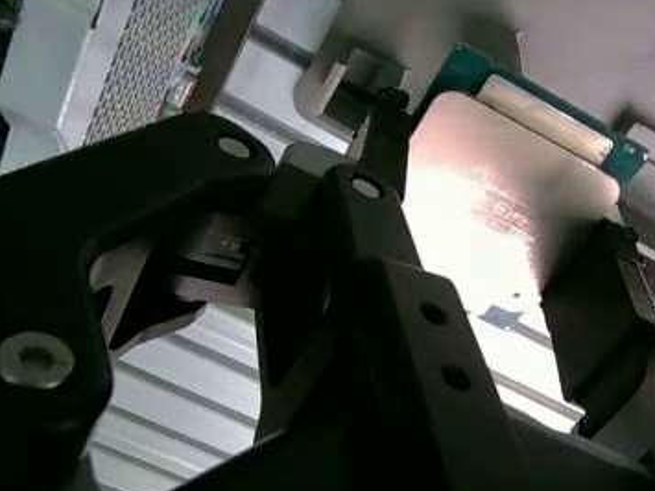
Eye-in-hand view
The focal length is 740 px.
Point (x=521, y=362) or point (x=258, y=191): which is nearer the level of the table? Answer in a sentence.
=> Of point (x=521, y=362) and point (x=258, y=191), point (x=521, y=362) is lower.
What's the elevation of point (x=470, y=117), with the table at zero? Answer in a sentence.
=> Relative to the table, the height of point (x=470, y=117) is 21.3 centimeters.
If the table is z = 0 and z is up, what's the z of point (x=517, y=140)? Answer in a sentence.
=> Point (x=517, y=140) is 21.3 centimeters above the table.
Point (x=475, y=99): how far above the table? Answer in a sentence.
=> Measured up from the table, point (x=475, y=99) is at 21.2 centimeters.
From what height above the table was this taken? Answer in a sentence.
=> The lens's height over the table is 33.9 centimeters.
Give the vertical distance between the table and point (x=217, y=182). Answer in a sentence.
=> Relative to the table, the height of point (x=217, y=182) is 25.3 centimeters.
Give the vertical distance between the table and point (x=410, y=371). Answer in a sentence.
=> Measured up from the table, point (x=410, y=371) is at 28.3 centimeters.
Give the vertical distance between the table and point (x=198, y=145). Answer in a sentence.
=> Measured up from the table, point (x=198, y=145) is at 24.6 centimeters.
